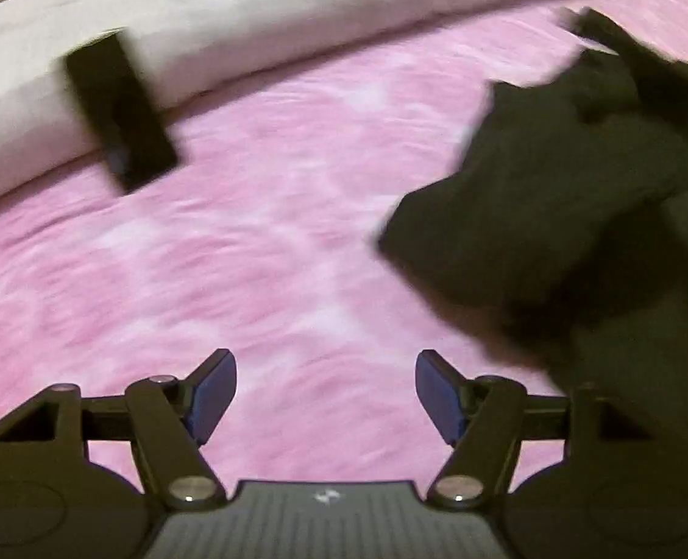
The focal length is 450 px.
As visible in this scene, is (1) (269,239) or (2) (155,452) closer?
(2) (155,452)

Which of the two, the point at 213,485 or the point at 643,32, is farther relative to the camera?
the point at 643,32

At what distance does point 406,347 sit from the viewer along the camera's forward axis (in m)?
0.300

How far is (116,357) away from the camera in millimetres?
311

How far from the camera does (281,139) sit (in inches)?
16.89

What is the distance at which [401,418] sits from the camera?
0.898 feet

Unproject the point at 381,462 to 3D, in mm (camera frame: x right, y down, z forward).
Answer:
(23, 109, 259)

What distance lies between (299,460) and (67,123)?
0.390 meters

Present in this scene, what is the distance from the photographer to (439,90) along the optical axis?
0.462 meters

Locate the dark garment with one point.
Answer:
(568,202)

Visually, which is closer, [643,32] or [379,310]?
[379,310]

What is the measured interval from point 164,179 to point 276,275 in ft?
0.558

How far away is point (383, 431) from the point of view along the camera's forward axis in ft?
0.887

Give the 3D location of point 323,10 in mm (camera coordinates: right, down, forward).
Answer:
(-22, -305, 457)

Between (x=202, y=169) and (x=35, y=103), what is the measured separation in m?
0.198

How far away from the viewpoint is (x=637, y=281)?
0.978 ft

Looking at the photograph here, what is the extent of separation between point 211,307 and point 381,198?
0.535 feet

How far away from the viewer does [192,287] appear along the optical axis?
34.0cm
